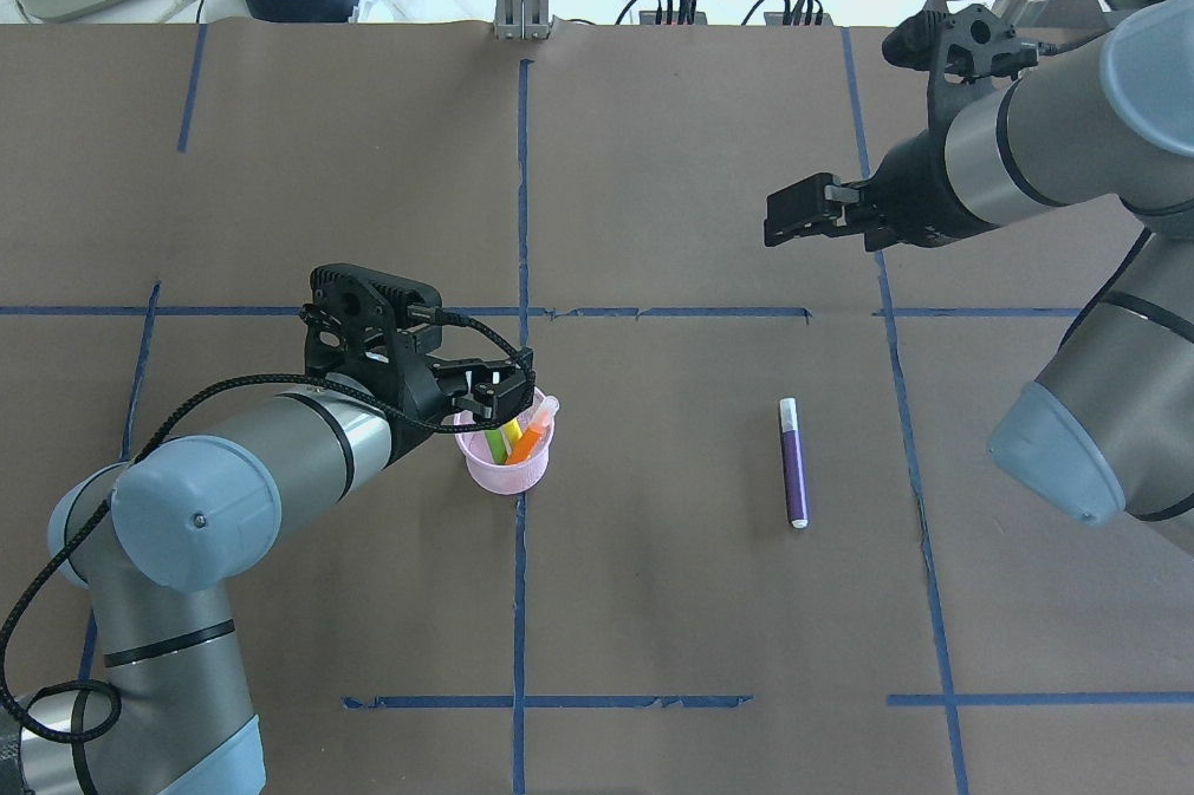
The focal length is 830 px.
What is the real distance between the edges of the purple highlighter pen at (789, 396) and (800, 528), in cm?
13.6
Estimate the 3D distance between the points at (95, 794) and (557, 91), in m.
0.858
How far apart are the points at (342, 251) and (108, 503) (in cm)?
50.7
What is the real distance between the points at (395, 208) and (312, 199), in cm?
9.5
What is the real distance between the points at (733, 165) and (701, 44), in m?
0.180
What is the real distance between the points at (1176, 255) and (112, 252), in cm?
95.1
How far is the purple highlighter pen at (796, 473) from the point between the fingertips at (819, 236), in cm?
26.3
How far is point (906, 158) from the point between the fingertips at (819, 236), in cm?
15.0
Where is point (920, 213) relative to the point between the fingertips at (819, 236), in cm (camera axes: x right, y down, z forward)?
1.1, 1.7, -15.0
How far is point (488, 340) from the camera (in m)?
0.881
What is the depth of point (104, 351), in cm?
87.8
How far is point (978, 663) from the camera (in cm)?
77.3
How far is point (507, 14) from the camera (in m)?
0.996
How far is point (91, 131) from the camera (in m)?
0.976
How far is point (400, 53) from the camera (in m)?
1.024
